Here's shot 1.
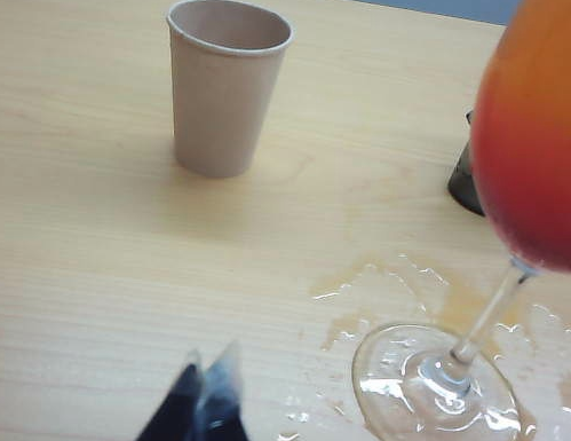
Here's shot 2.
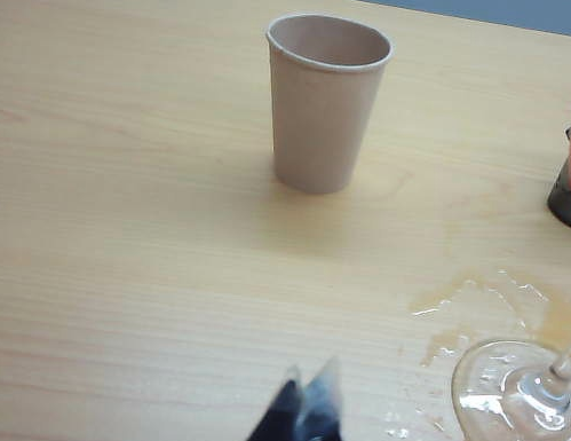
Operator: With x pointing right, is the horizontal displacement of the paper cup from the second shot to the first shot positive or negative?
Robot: Negative.
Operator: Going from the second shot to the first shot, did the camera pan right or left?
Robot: Right.
